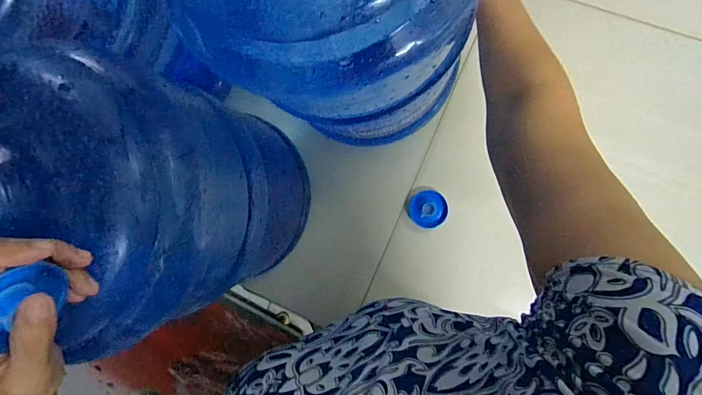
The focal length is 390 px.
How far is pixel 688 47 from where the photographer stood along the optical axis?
558 millimetres

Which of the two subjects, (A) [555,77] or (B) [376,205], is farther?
(B) [376,205]

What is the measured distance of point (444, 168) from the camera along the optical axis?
1.936 ft

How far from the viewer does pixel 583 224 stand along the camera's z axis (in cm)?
30.0

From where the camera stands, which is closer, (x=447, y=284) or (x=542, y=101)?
(x=542, y=101)

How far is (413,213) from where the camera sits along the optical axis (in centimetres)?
60.2

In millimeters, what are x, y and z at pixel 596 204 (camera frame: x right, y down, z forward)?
(187, 5, 293)

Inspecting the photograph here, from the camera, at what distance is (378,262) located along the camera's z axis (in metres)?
0.628

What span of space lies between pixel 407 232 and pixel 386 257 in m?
0.053

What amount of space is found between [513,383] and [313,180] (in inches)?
17.88

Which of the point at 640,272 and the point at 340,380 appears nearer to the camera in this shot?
the point at 640,272

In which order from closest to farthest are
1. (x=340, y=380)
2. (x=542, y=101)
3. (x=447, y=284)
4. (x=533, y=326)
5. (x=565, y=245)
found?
(x=533, y=326) → (x=340, y=380) → (x=565, y=245) → (x=542, y=101) → (x=447, y=284)

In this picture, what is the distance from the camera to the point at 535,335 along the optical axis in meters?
0.225

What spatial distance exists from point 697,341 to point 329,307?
485 mm

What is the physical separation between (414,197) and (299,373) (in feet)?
1.178

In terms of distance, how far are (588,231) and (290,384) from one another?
0.836ft

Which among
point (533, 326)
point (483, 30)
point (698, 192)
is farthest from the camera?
point (698, 192)

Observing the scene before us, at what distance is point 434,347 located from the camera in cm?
29.3

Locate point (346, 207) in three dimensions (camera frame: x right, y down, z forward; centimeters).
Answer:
(-0.6, 1.6, 63.3)

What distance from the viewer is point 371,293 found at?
62.1 centimetres

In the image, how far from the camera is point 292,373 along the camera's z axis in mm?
300

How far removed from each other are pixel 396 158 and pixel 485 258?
204 mm

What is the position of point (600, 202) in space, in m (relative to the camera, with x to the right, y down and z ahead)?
(0.189, 0.004, 0.291)
